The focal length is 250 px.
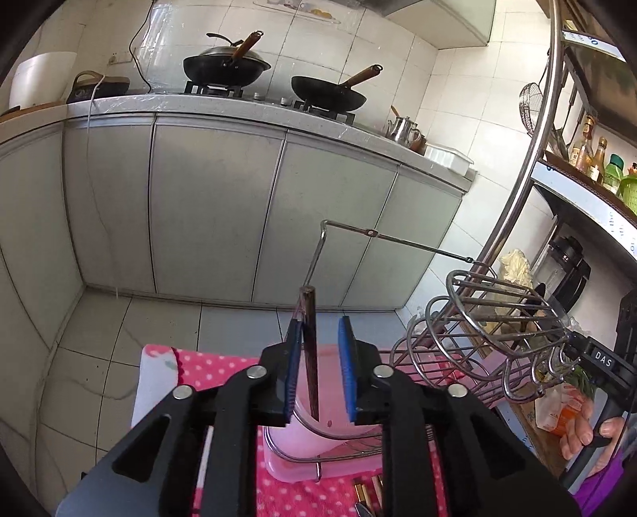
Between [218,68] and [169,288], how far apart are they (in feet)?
2.65

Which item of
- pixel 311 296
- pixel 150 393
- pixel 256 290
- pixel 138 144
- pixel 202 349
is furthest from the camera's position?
pixel 256 290

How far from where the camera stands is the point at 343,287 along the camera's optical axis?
1.02 m

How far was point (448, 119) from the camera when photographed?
37.19 inches

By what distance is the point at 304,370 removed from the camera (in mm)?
130

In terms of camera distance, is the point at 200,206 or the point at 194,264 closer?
the point at 200,206

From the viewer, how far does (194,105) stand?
486mm

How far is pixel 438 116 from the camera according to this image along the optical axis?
1008 millimetres

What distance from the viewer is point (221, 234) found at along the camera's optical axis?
741mm

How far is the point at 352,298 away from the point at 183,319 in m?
0.72

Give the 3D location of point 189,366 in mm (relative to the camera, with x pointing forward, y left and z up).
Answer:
(248, 157, -127)

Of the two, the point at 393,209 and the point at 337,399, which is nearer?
the point at 337,399

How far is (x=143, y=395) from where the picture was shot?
0.634ft

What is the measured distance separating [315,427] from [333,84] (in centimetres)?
90.6

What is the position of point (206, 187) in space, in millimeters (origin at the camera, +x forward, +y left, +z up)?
(640, 327, 217)

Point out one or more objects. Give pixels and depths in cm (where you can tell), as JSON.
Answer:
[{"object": "dark chopstick", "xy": [311, 350], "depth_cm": 11.8}, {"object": "pink holder", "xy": [315, 438]}]

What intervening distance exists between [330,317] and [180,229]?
725mm

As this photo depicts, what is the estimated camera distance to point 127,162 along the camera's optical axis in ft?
1.67
